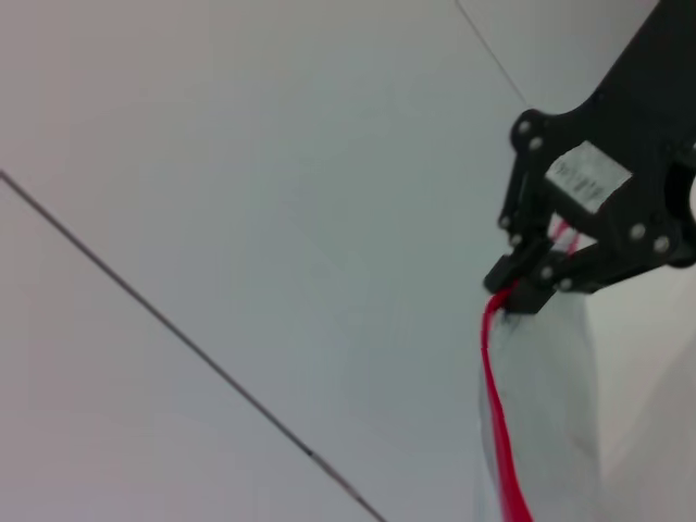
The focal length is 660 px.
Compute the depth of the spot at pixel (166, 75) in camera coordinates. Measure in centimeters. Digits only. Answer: 39
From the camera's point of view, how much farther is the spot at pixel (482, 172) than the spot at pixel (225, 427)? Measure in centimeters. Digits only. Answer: 17
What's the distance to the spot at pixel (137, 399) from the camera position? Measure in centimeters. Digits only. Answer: 35
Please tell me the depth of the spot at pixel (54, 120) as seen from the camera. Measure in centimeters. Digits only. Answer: 35
